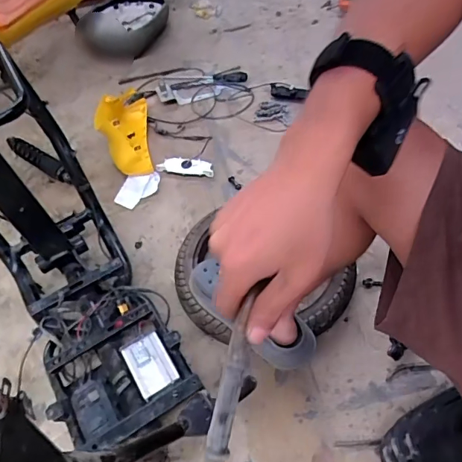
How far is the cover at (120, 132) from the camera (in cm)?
119.3
